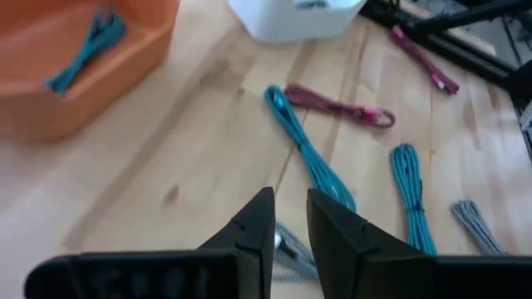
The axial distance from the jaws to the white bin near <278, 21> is 286 mm.
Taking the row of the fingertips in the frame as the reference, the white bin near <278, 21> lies above it.
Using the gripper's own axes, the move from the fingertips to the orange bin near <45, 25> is 240 mm left, 84 mm up and 204 mm forward.
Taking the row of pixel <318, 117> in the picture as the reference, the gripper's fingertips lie below it.
